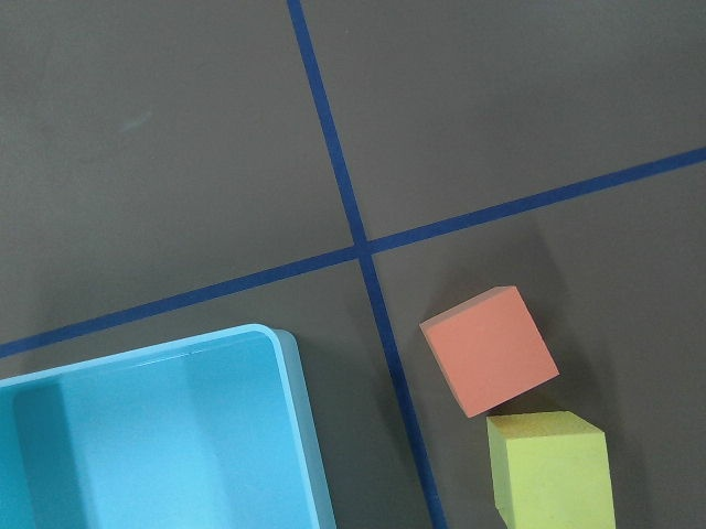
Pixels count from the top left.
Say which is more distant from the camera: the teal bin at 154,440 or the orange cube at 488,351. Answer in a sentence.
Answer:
Comparing the teal bin at 154,440 with the orange cube at 488,351, the object at greater depth is the teal bin.
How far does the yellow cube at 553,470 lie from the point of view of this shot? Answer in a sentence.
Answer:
The range from the camera to the yellow cube at 553,470 is 30.7 cm.
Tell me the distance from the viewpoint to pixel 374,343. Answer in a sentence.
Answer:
From where the picture was taken, pixel 374,343 is about 37.5 cm away.
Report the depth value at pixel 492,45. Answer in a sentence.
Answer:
The image puts pixel 492,45 at a depth of 38.2 cm.
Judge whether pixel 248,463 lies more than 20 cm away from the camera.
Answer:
yes
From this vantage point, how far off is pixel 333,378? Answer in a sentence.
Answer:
The depth of pixel 333,378 is 37.5 cm.
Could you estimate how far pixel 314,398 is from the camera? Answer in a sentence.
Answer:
Pixel 314,398 appears at a camera distance of 37.5 cm.
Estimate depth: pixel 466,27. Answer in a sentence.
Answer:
The estimated depth of pixel 466,27 from the camera is 38.3 cm.
